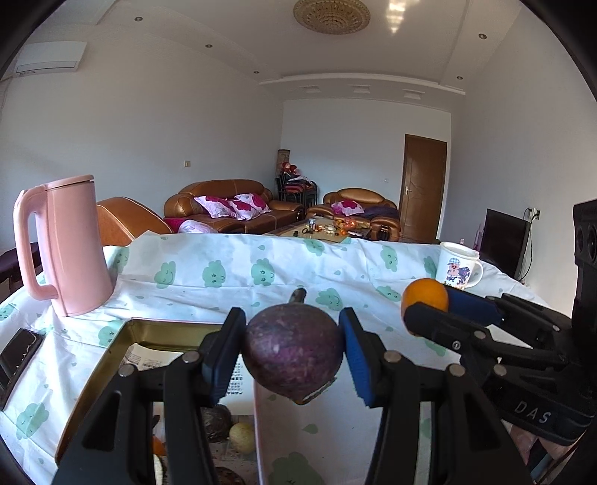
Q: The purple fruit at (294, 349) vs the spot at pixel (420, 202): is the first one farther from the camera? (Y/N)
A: N
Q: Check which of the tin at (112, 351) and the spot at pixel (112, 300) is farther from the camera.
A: The spot at pixel (112, 300)
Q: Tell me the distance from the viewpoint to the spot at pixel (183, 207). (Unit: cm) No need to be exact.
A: Roughly 233 centimetres
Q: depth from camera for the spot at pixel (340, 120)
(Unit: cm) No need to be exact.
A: Roughly 396 centimetres
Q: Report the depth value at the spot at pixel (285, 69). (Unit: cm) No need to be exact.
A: Roughly 289 centimetres
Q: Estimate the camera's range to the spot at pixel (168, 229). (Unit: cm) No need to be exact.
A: Roughly 115 centimetres
